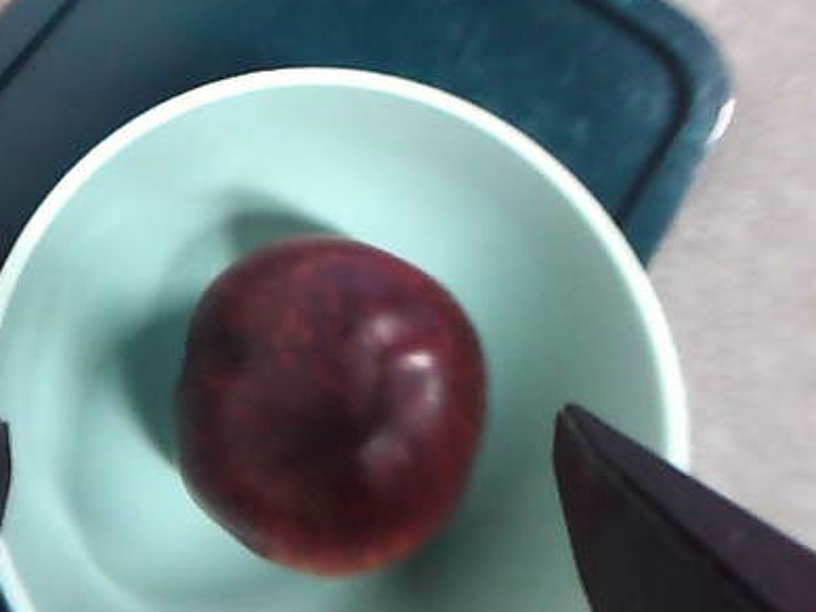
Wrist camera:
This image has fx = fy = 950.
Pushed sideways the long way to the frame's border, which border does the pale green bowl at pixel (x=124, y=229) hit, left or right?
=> right
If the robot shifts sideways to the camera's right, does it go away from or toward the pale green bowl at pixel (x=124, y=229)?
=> away from
